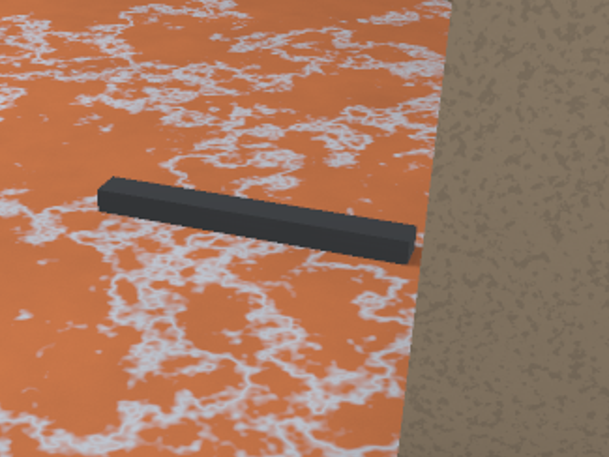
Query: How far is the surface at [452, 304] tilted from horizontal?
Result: 90 degrees
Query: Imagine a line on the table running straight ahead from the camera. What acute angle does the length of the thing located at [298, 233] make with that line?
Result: 75 degrees
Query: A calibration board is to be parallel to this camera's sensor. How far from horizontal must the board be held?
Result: 64 degrees
